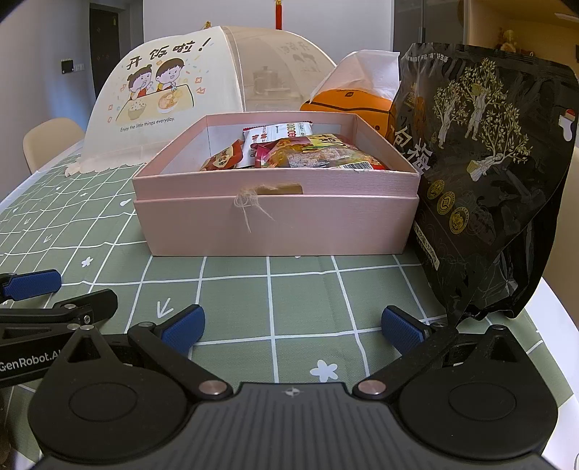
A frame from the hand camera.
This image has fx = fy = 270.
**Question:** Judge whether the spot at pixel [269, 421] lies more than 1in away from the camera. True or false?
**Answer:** true

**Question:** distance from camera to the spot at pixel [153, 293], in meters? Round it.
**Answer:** The spot at pixel [153, 293] sits about 0.17m away.

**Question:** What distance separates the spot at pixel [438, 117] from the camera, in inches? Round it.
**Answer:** About 7in from the camera.

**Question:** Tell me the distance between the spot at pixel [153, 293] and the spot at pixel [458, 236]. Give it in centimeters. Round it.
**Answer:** I get 20cm.

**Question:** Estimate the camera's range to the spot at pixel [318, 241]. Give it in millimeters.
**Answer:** The depth is 189mm.

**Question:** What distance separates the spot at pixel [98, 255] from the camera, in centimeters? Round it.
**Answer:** Somewhere near 19cm.

